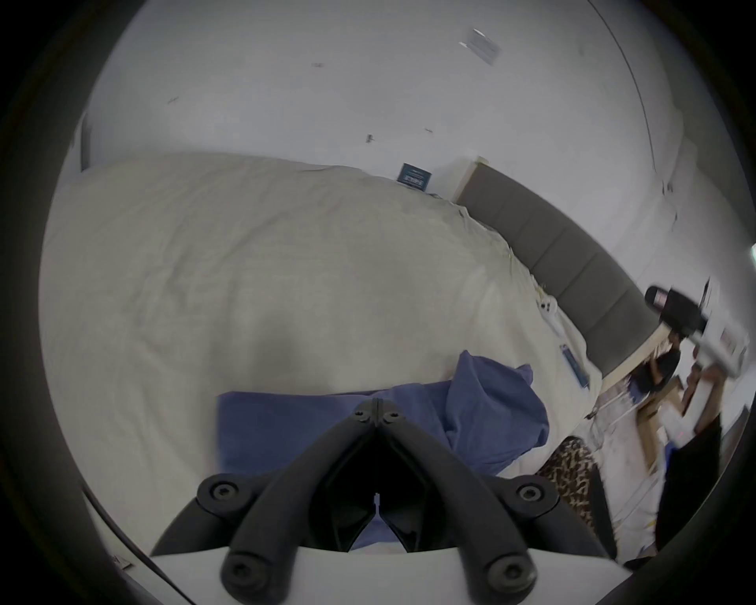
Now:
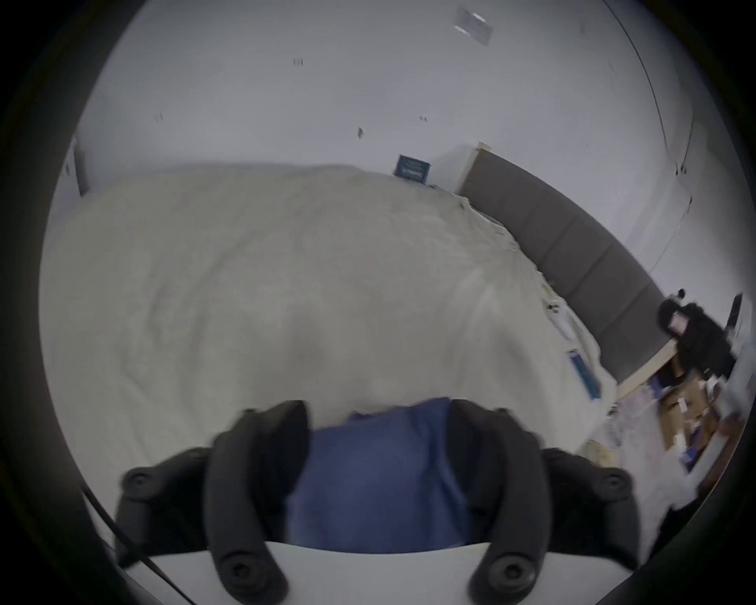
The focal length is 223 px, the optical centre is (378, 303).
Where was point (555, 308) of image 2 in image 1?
[547, 307]
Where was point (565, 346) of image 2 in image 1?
[556, 341]
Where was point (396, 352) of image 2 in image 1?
[425, 329]
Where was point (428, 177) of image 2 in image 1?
[428, 185]
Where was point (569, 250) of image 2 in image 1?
[559, 256]
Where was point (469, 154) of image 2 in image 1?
[468, 166]
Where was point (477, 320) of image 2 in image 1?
[485, 309]
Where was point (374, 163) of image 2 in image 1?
[379, 169]
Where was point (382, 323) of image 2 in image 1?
[410, 304]
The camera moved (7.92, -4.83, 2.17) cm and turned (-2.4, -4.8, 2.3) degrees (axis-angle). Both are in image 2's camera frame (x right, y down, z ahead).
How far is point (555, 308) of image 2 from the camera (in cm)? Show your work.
Match in image 1: (547, 307)
Lens distortion: too large to triangulate
Estimated depth ~ 50.0 cm
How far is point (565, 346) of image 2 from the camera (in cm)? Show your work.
Match in image 1: (556, 341)
Lens distortion: too large to triangulate
Estimated depth ~ 45.4 cm
